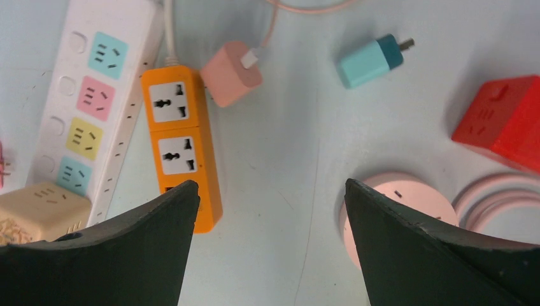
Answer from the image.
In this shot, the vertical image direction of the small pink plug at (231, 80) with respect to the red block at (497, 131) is up.
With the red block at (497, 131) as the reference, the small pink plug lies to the left in the picture.
